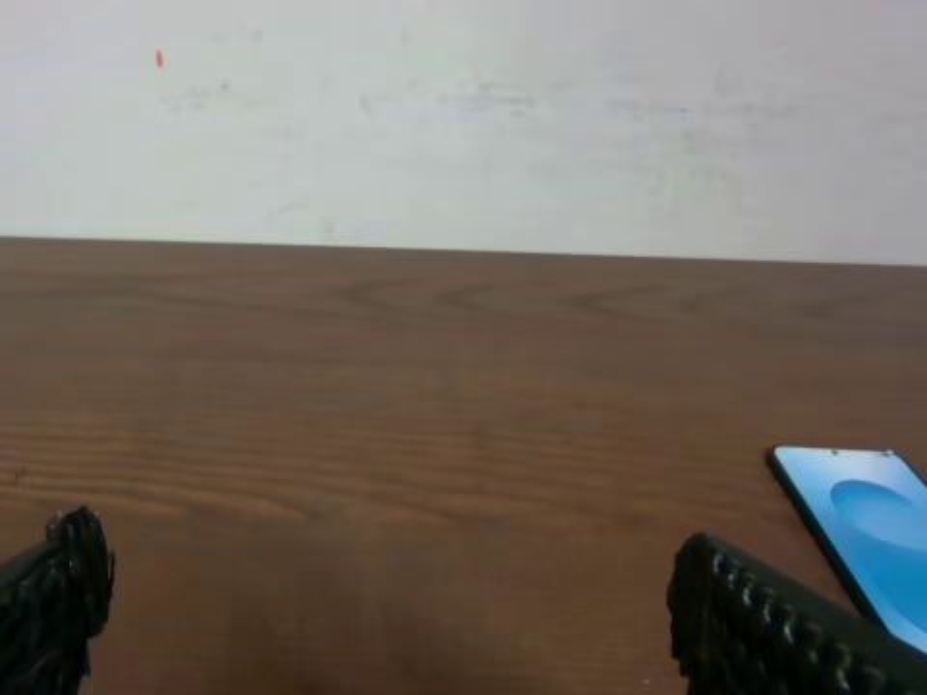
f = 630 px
Along the gripper's forward direction, how far do the fingertips have left to the phone near (898, 551) (cm)? Answer: 15.7 centimetres.
How far must the arm move sideways so the gripper is aligned with the phone near (898, 551) (cm)? Answer: Right 24.6 centimetres.
